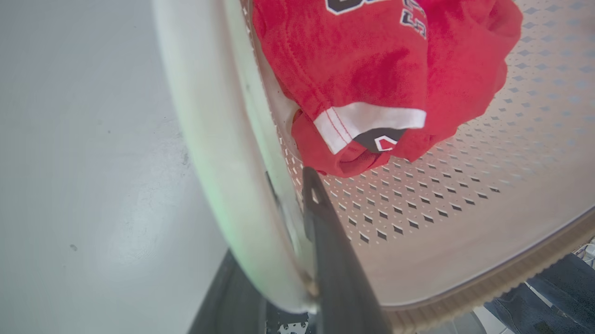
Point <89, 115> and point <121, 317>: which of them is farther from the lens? point <121, 317>
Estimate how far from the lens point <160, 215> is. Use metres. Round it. about 0.42 m
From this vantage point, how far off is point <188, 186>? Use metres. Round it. about 0.41 m
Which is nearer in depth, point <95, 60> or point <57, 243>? point <95, 60>
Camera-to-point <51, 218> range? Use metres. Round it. about 0.38 m
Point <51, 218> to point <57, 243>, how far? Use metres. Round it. about 0.05 m
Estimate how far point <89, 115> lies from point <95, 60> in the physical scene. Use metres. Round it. about 0.09 m
